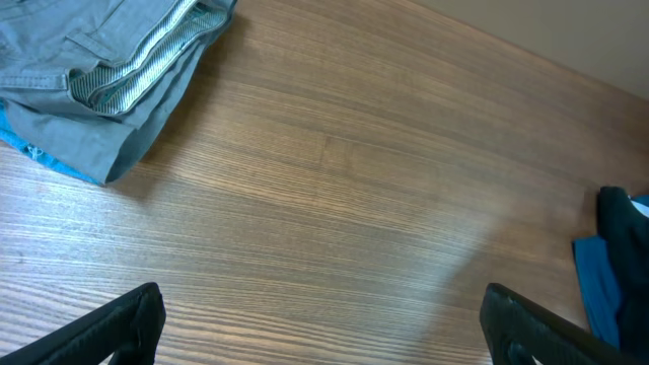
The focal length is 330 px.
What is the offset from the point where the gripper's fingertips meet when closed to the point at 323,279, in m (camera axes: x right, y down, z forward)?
(0.000, 0.074, 0.273)

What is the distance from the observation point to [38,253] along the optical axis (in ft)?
0.967

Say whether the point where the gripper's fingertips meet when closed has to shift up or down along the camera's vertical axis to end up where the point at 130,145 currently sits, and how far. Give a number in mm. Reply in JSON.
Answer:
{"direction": "up", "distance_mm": 68}

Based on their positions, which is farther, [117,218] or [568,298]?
[568,298]

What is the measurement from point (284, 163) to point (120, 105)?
17.4 centimetres

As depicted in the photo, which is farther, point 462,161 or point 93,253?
point 462,161

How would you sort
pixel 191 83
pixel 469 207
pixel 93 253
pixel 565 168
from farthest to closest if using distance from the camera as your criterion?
1. pixel 565 168
2. pixel 469 207
3. pixel 191 83
4. pixel 93 253

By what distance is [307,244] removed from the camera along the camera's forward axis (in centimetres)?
37.4

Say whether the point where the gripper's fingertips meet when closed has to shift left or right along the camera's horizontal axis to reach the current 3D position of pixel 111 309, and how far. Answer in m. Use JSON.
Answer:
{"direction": "left", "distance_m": 0.048}

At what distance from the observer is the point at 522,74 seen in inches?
22.37

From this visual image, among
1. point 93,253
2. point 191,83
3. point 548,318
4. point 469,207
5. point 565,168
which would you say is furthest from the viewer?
point 565,168

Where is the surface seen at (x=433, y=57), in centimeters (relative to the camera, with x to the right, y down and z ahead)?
(16.9, -19.7, 51.3)

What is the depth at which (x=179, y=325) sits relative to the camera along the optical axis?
1.031 ft

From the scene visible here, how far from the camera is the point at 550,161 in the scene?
53.3 centimetres

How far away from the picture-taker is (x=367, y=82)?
0.461m

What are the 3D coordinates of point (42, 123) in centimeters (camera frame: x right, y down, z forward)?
(-22.5, -4.8, 25.9)

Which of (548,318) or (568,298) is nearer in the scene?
(548,318)

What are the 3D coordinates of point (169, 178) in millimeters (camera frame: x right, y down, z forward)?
(-164, -5, 347)

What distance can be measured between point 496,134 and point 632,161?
0.314m

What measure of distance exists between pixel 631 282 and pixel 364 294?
1.403ft

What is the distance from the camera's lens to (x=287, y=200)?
38.0 cm

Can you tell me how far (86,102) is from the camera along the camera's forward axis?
0.260 m

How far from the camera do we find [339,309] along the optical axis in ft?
1.198

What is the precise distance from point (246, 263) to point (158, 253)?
87 mm

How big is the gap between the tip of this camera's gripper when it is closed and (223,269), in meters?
0.271

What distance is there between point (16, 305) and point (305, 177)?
0.290 meters

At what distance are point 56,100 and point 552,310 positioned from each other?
23.98 inches
